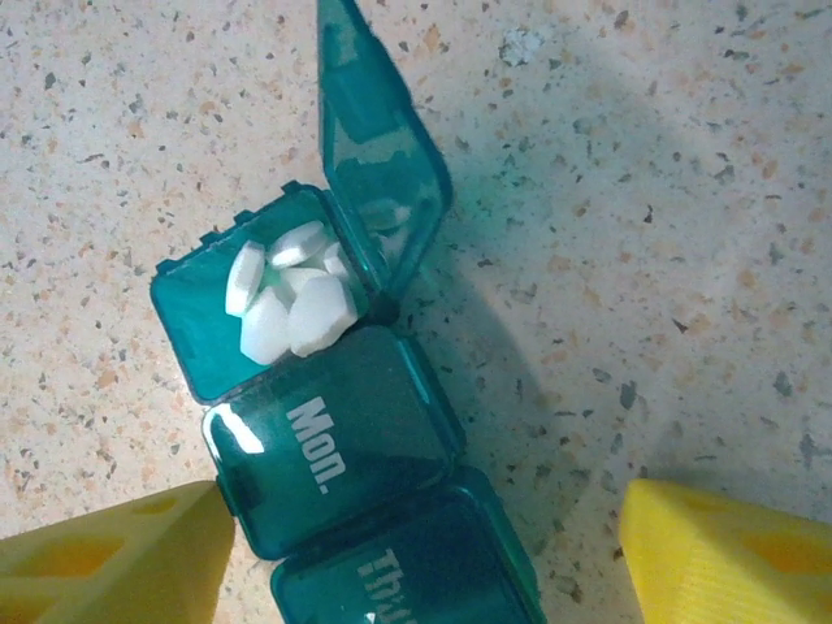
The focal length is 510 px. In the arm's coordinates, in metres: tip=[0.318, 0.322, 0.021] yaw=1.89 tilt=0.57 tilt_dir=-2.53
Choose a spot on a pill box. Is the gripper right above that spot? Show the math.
Pill box: pixel (332, 443)
Spot straight below the gripper: (425, 506)
Offset right in the image ≈ -0.012 m
Offset up in the image ≈ 0.014 m
Image right, in the arm's axes = (cos(yaw), sin(yaw)) = (cos(1.89), sin(1.89)) = (-0.314, 0.949)
Image up, in the arm's axes = (-sin(yaw), cos(yaw)) = (-0.949, -0.314)
Move = offset right · image right + offset up · image up = -0.012 · (-0.314, 0.949) + 0.014 · (-0.949, -0.314) = (-0.010, -0.016) m
New position = tip + move = (0.318, 0.322) + (-0.010, -0.016) = (0.308, 0.306) m
Distance to move = √((-0.010)² + (-0.016)²) = 0.019 m
Lined up (within 0.02 m)? 0.019 < 0.02, so yes
